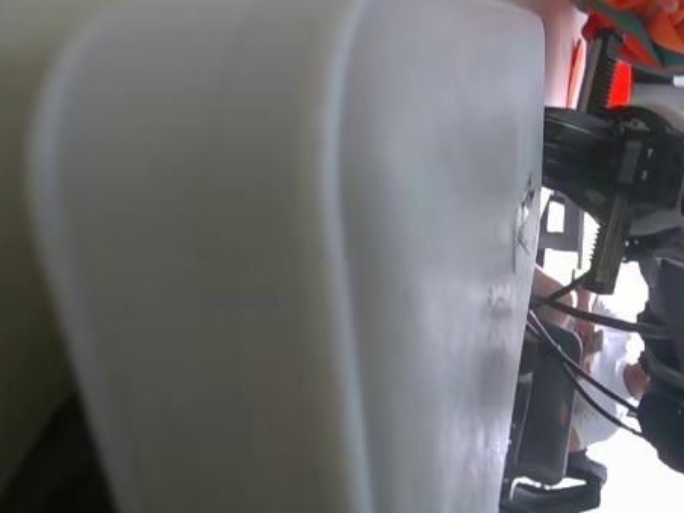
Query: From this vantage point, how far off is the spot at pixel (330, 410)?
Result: About 2 in
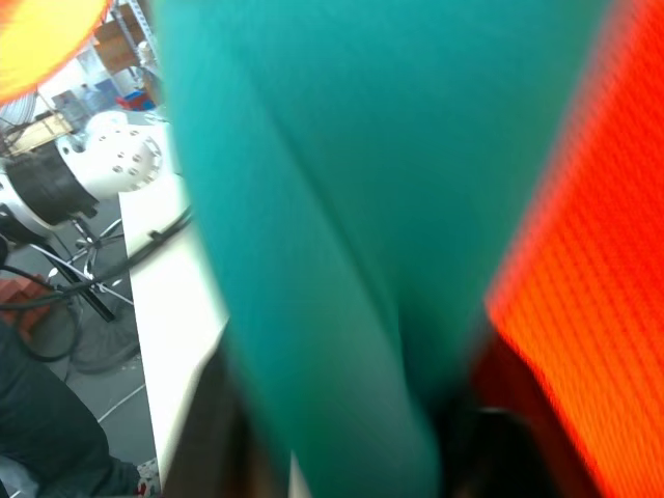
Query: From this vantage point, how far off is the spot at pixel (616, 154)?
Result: About 5 in
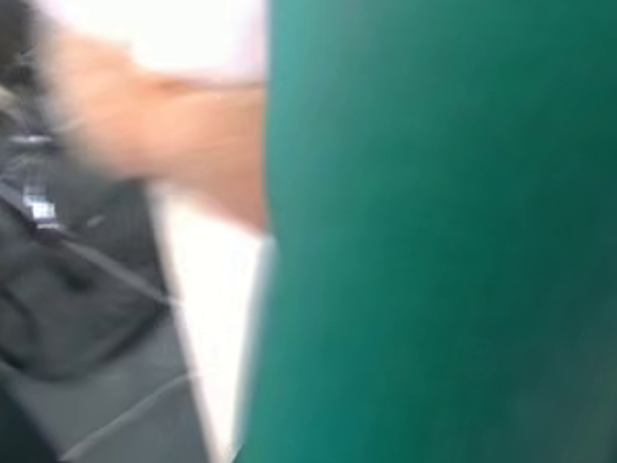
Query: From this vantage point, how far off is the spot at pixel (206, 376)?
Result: About 14 in
